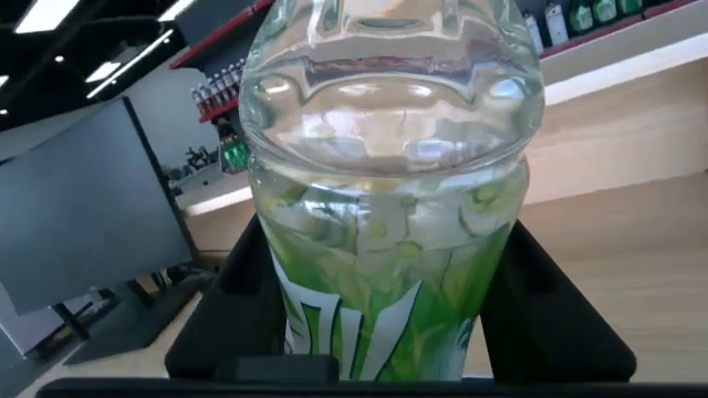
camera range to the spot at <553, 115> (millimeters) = 407
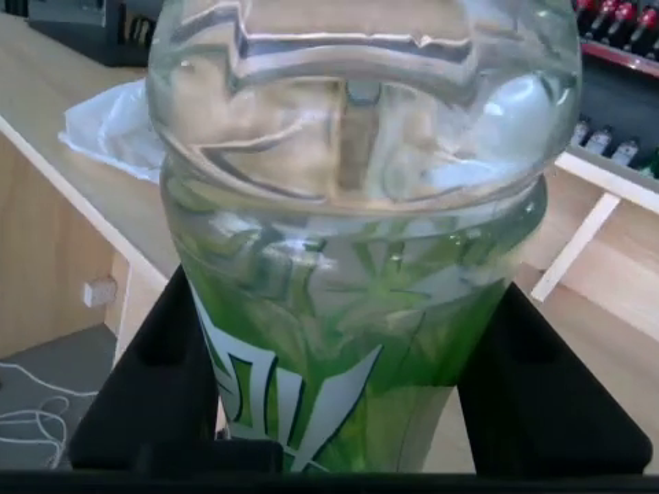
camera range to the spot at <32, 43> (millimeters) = 777
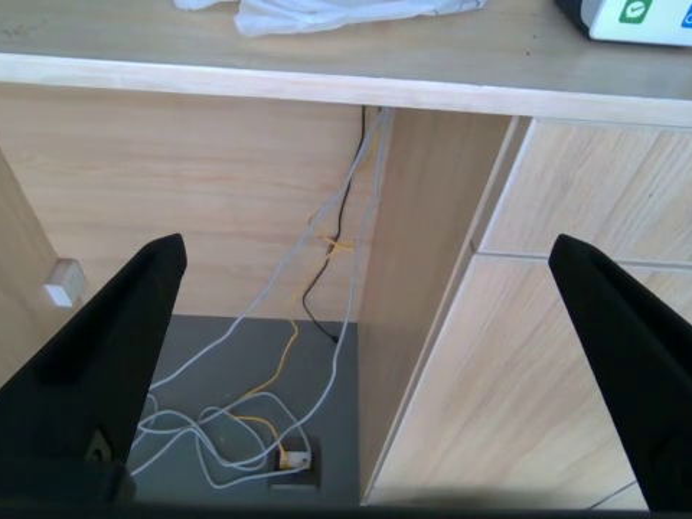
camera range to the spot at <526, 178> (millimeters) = 334
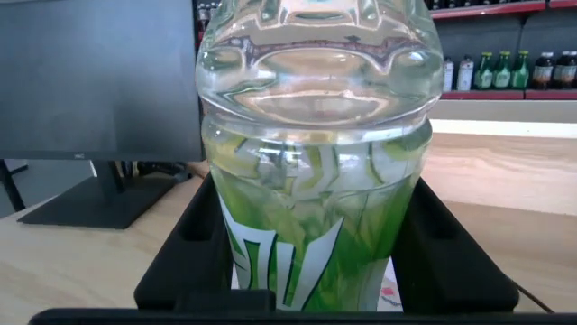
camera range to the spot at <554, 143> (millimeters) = 419
